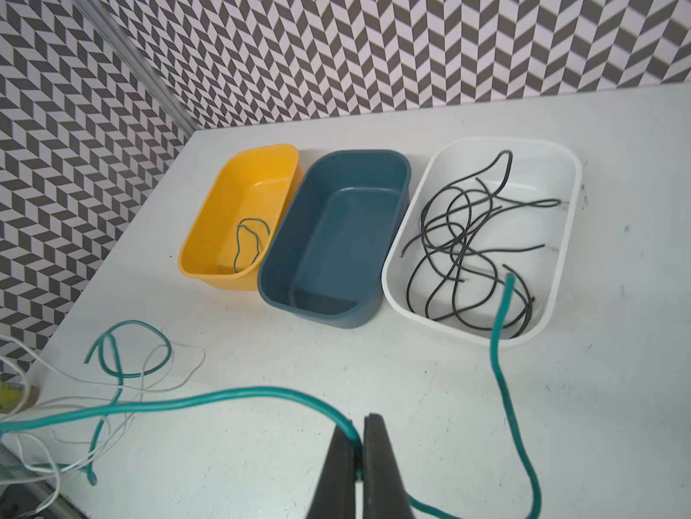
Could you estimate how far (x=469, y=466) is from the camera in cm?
25.6

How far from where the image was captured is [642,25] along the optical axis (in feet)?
1.180

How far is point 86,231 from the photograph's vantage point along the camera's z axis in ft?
2.158

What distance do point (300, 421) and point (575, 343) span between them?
0.999 ft

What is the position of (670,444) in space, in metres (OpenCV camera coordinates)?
(0.254, 0.135, 0.217)

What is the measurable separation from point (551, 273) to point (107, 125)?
0.913 m

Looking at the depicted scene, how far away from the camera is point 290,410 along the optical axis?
0.351 m

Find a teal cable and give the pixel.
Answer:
(221, 398)

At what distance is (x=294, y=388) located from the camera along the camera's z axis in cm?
36.4

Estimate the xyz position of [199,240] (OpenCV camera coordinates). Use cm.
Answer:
(-25.4, -2.9, 50.5)

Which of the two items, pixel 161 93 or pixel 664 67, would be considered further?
pixel 161 93

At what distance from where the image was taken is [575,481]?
22.5 centimetres

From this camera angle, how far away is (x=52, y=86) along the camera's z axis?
59.3cm

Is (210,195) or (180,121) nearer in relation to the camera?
(210,195)

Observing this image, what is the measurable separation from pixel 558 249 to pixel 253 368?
1.329 feet

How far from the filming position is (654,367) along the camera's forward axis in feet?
0.810

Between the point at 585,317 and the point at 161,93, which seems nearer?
the point at 585,317

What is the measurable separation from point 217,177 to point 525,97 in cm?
54.7
